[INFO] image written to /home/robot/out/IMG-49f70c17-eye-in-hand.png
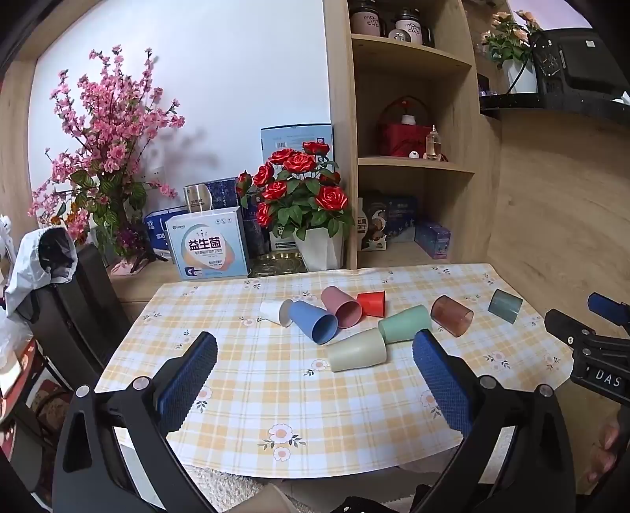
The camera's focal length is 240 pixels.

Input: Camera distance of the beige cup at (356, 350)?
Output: 41.7 centimetres.
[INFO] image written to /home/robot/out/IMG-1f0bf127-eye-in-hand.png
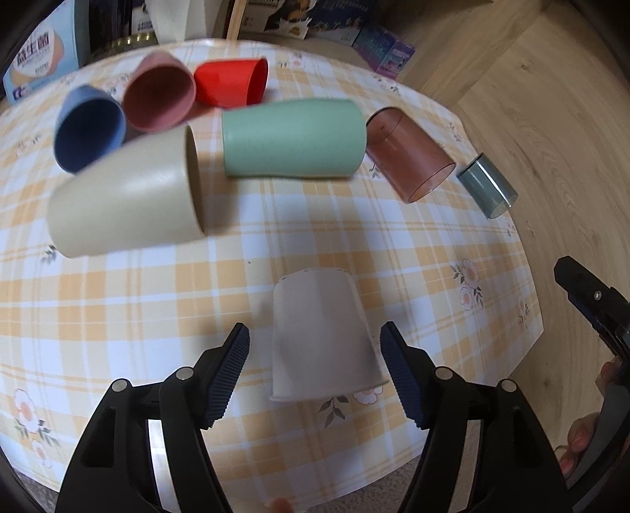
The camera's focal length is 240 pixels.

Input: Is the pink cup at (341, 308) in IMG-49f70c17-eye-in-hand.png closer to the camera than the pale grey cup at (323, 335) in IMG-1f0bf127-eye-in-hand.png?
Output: No.
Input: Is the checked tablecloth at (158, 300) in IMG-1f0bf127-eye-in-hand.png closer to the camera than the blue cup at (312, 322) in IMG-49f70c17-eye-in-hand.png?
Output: Yes.
